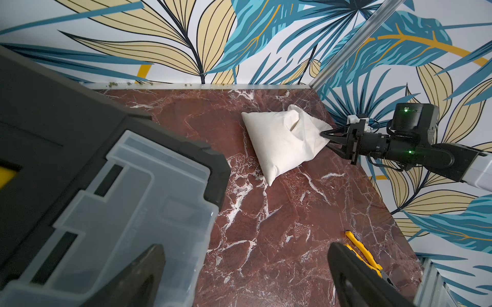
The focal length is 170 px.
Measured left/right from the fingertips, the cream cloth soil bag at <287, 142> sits 0.095m right.
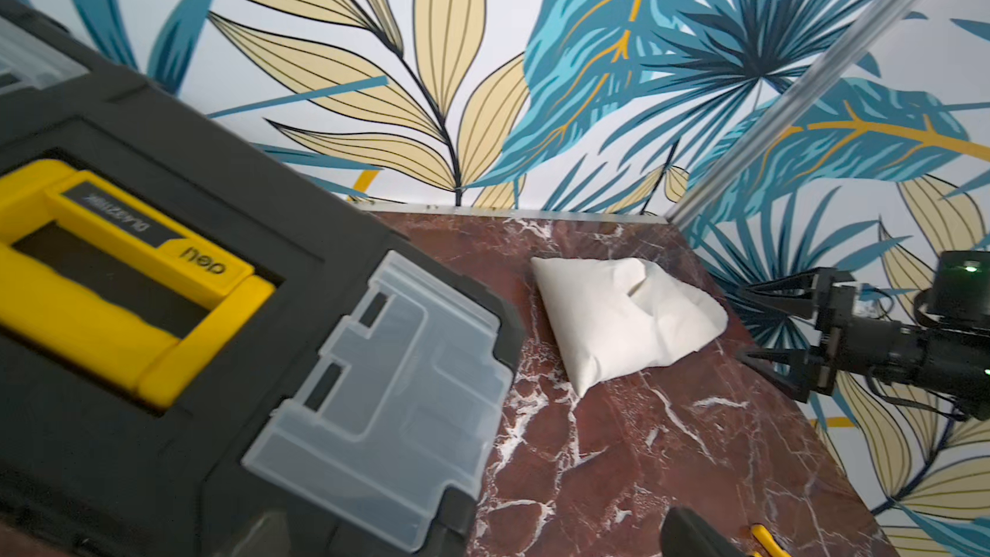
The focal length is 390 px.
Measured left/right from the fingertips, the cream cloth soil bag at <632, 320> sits 0.184m right.
